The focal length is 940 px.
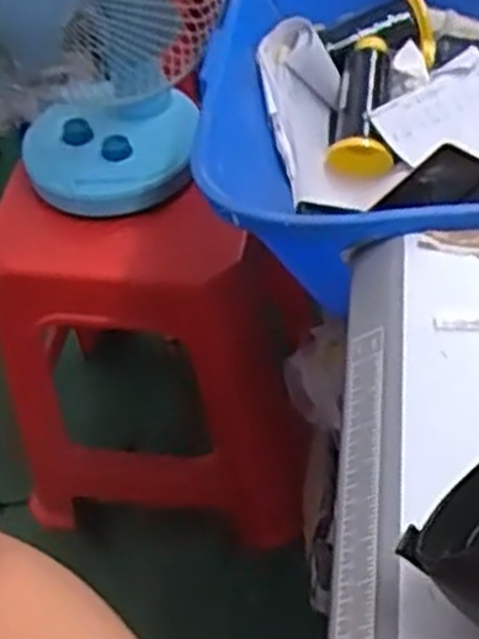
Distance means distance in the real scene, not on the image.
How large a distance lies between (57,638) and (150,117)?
85.7 cm

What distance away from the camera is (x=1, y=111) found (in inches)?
74.67

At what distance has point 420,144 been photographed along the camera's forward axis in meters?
0.902

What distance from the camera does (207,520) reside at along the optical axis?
1.297 meters

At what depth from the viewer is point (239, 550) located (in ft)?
4.280

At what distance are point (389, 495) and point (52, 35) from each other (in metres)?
0.638

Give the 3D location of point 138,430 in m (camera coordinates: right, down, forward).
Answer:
(-0.176, 0.199, 1.665)

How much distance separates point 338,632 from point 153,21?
0.647 meters

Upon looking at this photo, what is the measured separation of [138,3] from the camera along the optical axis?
0.909 m

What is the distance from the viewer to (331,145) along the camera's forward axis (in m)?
0.924

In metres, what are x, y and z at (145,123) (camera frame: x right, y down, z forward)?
(-0.108, -0.228, 1.159)

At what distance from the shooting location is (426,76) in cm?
94.7

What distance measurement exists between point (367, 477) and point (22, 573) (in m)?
0.201

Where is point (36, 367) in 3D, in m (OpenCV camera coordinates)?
(-0.258, 0.065, 1.233)

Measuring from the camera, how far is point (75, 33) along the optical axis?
3.109 ft

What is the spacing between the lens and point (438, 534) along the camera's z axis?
0.442 m

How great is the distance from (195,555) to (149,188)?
536 millimetres

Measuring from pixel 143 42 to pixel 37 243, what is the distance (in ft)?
0.807
